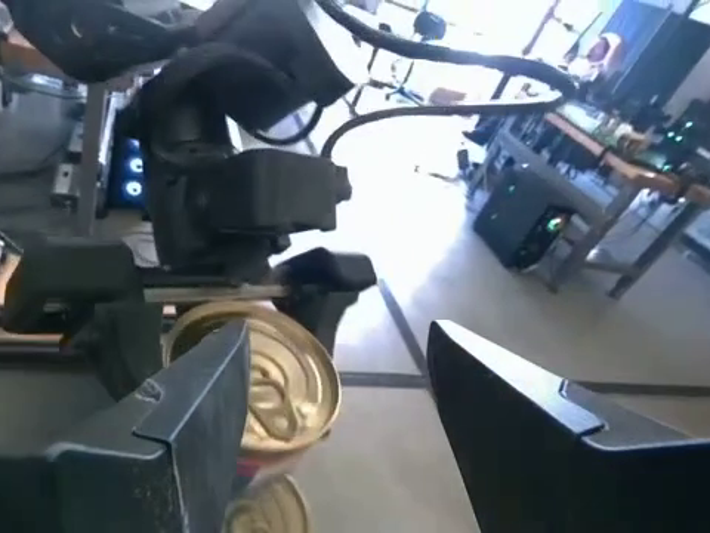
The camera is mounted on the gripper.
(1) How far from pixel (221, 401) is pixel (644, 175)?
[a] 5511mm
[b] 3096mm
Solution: b
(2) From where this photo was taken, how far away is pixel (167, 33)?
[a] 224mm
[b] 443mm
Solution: a
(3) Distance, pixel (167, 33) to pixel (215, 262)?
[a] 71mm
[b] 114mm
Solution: b
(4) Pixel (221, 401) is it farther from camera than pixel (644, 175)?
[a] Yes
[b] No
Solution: b
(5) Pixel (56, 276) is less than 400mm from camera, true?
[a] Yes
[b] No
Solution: a
